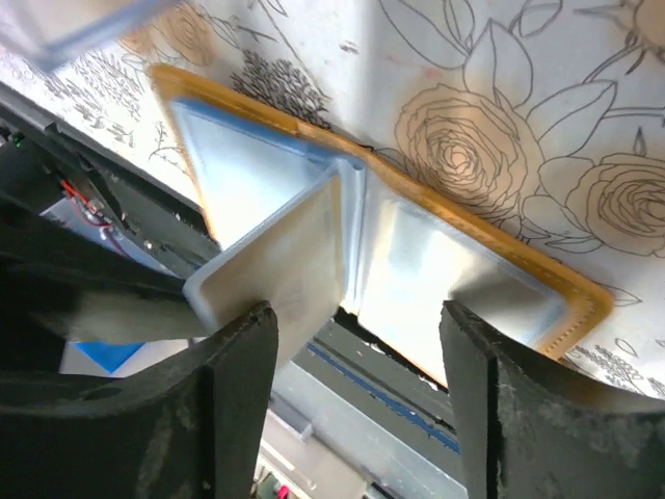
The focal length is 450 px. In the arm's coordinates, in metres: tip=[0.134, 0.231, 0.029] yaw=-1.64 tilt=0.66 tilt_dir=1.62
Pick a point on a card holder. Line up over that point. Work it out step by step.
Card holder: pixel (336, 234)
Where the gripper would land: (398, 263)
Error right in the image ≈ -0.021 m
Error up in the image ≈ 0.009 m
Image right, in the arm's axes = (cos(yaw), sin(yaw)) = (cos(-1.64), sin(-1.64)) = (-0.069, -0.998)
Image up, in the arm's axes = (-sin(yaw), cos(yaw)) = (0.998, -0.069)
Move = error right × image right + error up × image up = -0.021 × (-0.069, -0.998) + 0.009 × (0.998, -0.069) = (0.010, 0.020) m
New position = tip + move = (0.134, 0.231) + (0.010, 0.020) = (0.144, 0.251) m
Length of the move = √(0.010² + 0.020²) = 0.022 m
Already lined up (within 0.02 m)? 0.022 ≥ 0.02, so no
